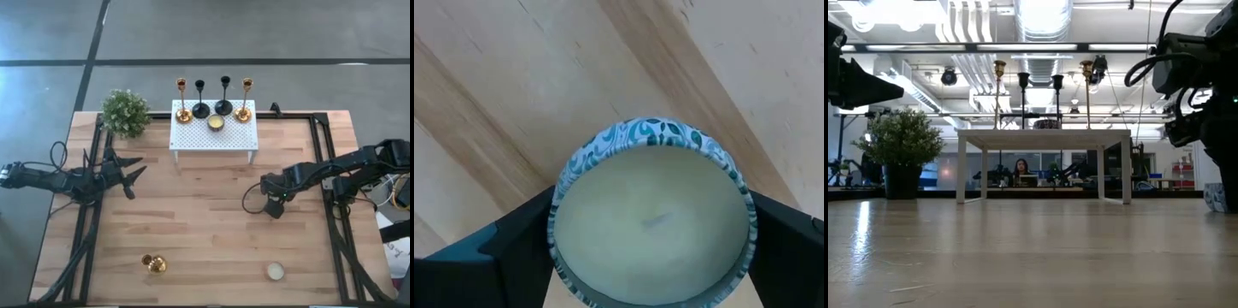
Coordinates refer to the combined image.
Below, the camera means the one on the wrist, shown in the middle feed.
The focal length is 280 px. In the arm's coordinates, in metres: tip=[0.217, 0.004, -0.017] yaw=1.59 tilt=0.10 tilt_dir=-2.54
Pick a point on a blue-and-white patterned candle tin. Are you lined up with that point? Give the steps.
Blue-and-white patterned candle tin: pixel (651, 223)
Going straight down, the gripper lands at: (651, 202)
Error right in the image: about -0.001 m
Error up in the image: about 0.003 m
Image right, in the arm's axes = (cos(yaw), sin(yaw)) = (cos(1.59), sin(1.59)) = (-0.019, 1.000)
Image up, in the arm's axes = (-sin(yaw), cos(yaw)) = (-1.000, -0.019)
Move = error right * image right + error up * image up = -0.001 * (-0.019, 1.000) + 0.003 * (-1.000, -0.019) = (-0.003, -0.001) m
New position = tip + move = (0.217, 0.004) + (-0.003, -0.001) = (0.214, 0.003) m
Distance to move = sqrt((-0.003)^2 + (-0.001)^2) = 0.003 m
Lined up (within 0.02 m)? 0.003 < 0.02, so yes
